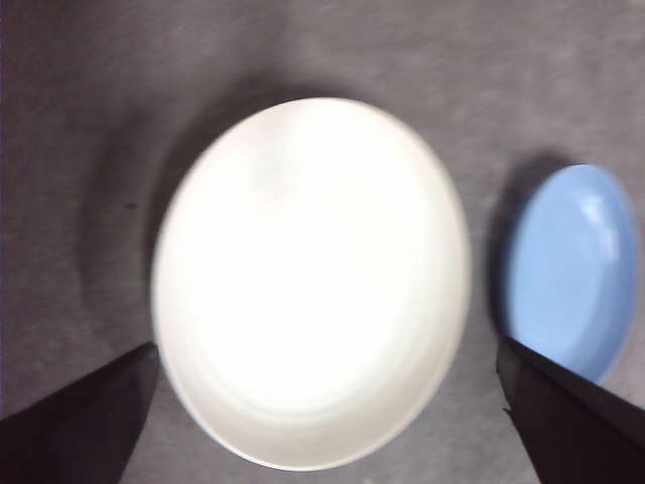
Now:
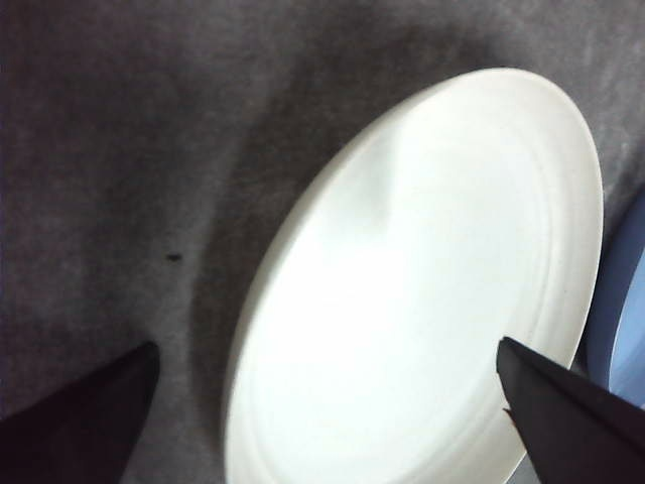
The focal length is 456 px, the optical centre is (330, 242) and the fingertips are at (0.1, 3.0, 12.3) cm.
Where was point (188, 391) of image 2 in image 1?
[144, 294]
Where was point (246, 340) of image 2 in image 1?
[163, 236]
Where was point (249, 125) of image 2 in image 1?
[175, 135]
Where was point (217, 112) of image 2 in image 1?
[151, 126]
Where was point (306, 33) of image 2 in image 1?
[209, 89]
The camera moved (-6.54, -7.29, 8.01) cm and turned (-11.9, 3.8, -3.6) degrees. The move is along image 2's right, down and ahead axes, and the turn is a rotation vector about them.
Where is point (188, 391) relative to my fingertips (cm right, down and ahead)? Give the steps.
Same point in image 1: (144, 294)
Lens distortion: small
With the camera's turn undone = (144, 294) rotated by (11.9, -3.8, 3.6) degrees = (108, 186)
Parallax in y = 186 - 391 = -205 px
Pixels from centre = 186 - 242 = -56 px
Depth = (focal length × move down - pixels from centre × move ahead) / parallax = (456 × (-7.29) - (-56) × 8.01) / (-205) = (-3324.24 - (-448.56)) / (-205) = -2875.68 / (-205) = 14.0 cm
Right of the camera = (x - centre x) × depth / focal length = (188 - 330) × 14.0 / 456 = -4.4 cm
Down from the camera = (y - centre y) × depth / focal length = (391 - 242) × 14.0 / 456 = 4.6 cm
From the fingertips = (right, down, depth) - fingertips = (-4.4, 4.6, 14.0) - (0.1, 3.0, 12.3) = (-4.5, 1.6, 1.7) cm
Is that point where the fingertips would close? no
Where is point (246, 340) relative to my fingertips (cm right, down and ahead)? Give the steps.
Same point in image 1: (163, 236)
Lens distortion: small
With the camera's turn undone = (163, 236) rotated by (11.9, -3.8, 3.6) degrees = (126, 126)
Parallax in y = 126 - 340 = -214 px
Pixels from centre = 126 - 242 = -116 px
Depth = (focal length × move down - pixels from centre × move ahead) / parallax = (456 × (-7.29) - (-116) × 8.01) / (-214) = (-3324.24 - (-929.16)) / (-214) = -2395.08 / (-214) = 11.2 cm
Right of the camera = (x - centre x) × depth / focal length = (246 - 330) × 11.2 / 456 = -2.1 cm
Down from the camera = (y - centre y) × depth / focal length = (340 - 242) × 11.2 / 456 = 2.4 cm
From the fingertips = (right, down, depth) - fingertips = (-2.1, 2.4, 11.2) - (0.1, 3.0, 12.3) = (-2.2, -0.6, -1.1) cm
Is that point where the fingertips would close? maybe
